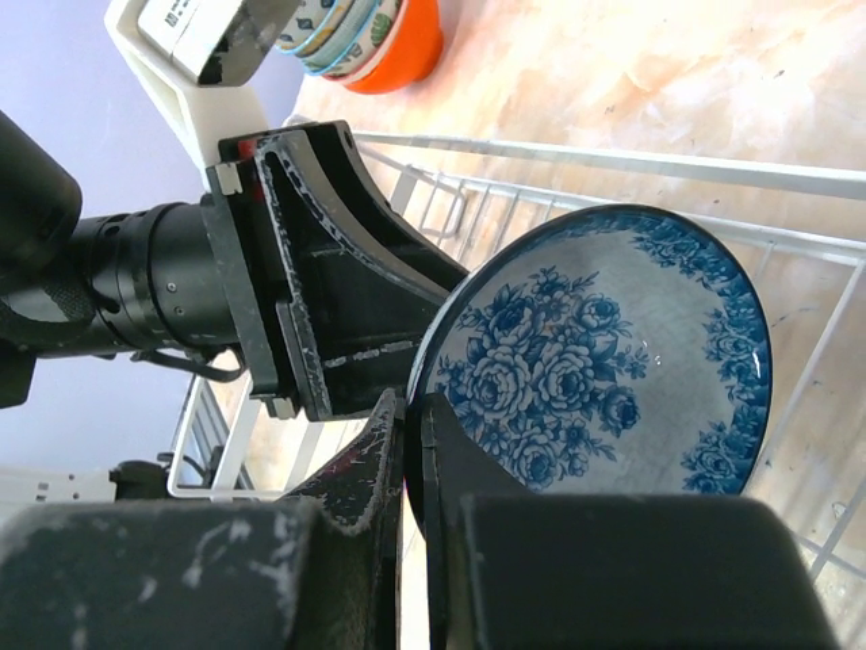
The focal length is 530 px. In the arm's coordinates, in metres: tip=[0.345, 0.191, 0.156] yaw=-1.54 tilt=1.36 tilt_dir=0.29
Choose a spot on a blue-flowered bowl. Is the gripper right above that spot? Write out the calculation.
Blue-flowered bowl: pixel (600, 358)
Where the gripper would land: (669, 449)
Error right in the picture ≈ 0.028 m (as if seen from straight overhead; perspective puts the point's pixel left of the landing spot)
Error up in the picture ≈ 0.017 m
Picture right, in the arm's axes = (cos(yaw), sin(yaw)) = (cos(-1.54), sin(-1.54)) = (0.031, -1.000)
Picture up, in the arm's axes = (-sin(yaw), cos(yaw)) = (1.000, 0.031)
Move = error right × picture right + error up × picture up = 0.028 × (0.031, -1.000) + 0.017 × (1.000, 0.031) = (0.018, -0.027) m
Target = tip + move = (0.345, 0.191) + (0.018, -0.027) = (0.363, 0.164) m
Distance to move = √(0.018² + (-0.027)²) = 0.032 m
Lined up (within 0.02 m)? 0.032 ≥ 0.02, so no
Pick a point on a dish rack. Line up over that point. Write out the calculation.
Dish rack: pixel (470, 192)
Where the gripper would land: (669, 449)
Error right in the picture ≈ -0.115 m
Error up in the picture ≈ 0.196 m
Picture right, in the arm's axes = (cos(yaw), sin(yaw)) = (cos(-1.54), sin(-1.54)) = (0.031, -1.000)
Picture up, in the arm's axes = (-sin(yaw), cos(yaw)) = (1.000, 0.031)
Move = error right × picture right + error up × picture up = -0.115 × (0.031, -1.000) + 0.196 × (1.000, 0.031) = (0.192, 0.121) m
Target = tip + move = (0.345, 0.191) + (0.192, 0.121) = (0.537, 0.312) m
Distance to move = √(0.192² + 0.121²) = 0.227 m
Lined up before moving (within 0.02 m)? 0.227 ≥ 0.02, so no
